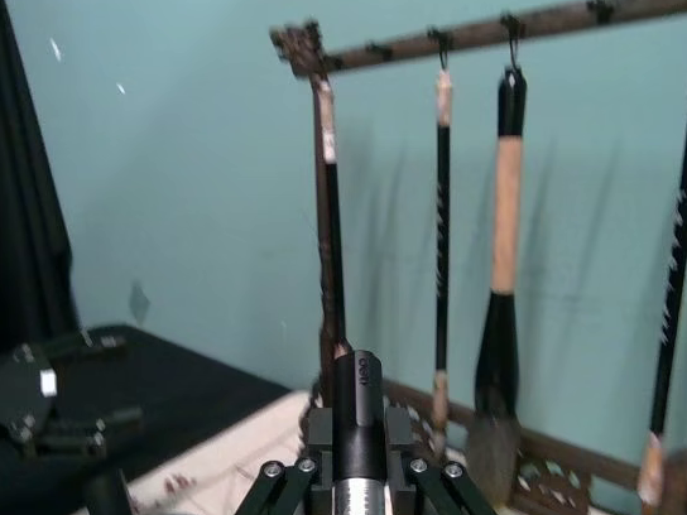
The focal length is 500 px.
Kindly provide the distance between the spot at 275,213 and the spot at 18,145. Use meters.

0.570 meters

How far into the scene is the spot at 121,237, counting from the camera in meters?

0.796 meters

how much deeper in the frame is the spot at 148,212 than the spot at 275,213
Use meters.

0.162 meters

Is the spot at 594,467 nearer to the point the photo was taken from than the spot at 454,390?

Yes

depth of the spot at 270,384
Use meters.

0.620 meters

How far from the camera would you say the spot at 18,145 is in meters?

0.843 meters

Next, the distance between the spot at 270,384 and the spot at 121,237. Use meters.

0.373 meters

